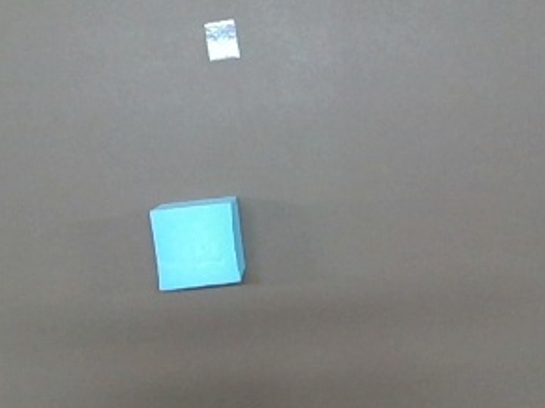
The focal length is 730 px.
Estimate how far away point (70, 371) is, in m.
0.603
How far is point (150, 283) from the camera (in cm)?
59.5
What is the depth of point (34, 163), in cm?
58.4
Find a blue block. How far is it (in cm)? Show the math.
Position in the image: (197, 234)
Edges: (193, 200), (202, 286)
Size in the image = sqrt((202 - 193)^2 + (286 - 200)^2) = 86 px
Real size ≈ 6.5 cm
Depth = focal length * real size / size in the image = 730 * 6.5 / 86 = 55.2 cm
